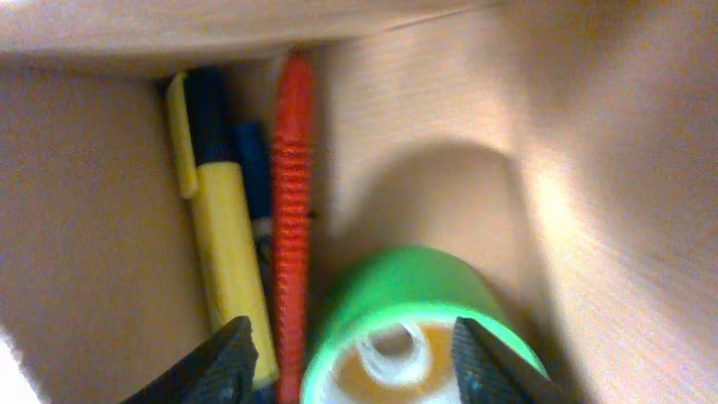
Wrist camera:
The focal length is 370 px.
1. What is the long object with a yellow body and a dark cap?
A marker
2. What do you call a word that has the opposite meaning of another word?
It is called an antonym.
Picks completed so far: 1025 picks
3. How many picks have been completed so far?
1025 picks have been completed so far.
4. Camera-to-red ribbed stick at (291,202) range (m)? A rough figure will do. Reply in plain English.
Measured from the camera, the red ribbed stick at (291,202) is 0.13 meters away.
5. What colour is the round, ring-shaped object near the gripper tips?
The ring-shaped object is green.
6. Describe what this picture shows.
A blurry close-up shows several colourful items, including long thin ones and a round ring, in what looks like a brown box, with dark gripper tips at the bottom edge.
